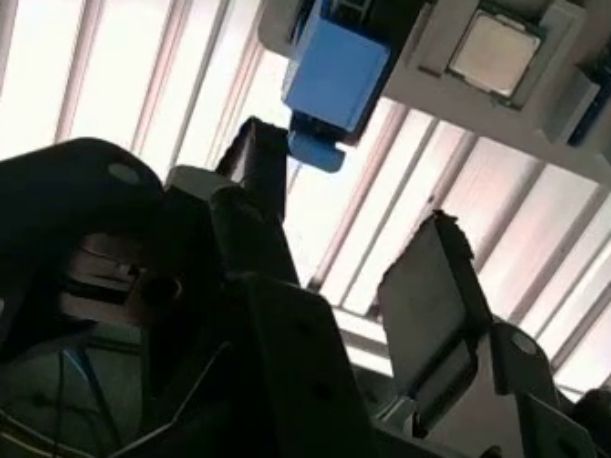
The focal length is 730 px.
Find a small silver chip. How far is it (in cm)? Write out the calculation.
Position in the image: (495, 52)
Edges: (478, 86), (512, 19)
Apparent size = sqrt((512 - 478)^2 + (86 - 19)^2) = 75 px
Actual size: about 3.3 cm
Depth = focal length * actual size / apparent size = 730 * 3.3 / 75 = 32.1 cm
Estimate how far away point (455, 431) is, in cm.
11.2
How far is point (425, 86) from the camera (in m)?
0.353
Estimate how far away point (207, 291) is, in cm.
10.5
